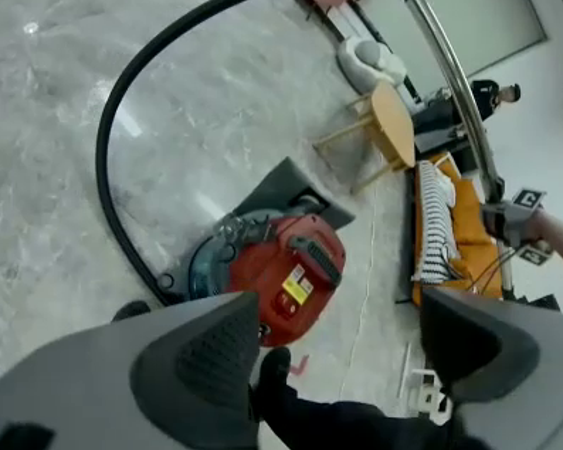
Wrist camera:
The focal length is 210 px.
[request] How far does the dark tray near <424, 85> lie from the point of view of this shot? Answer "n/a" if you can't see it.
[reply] n/a
[request] Point to a vacuum, then give the depth in inches. Answer "n/a" if you can't see it.
[reply] <281, 267>, 16.3 inches
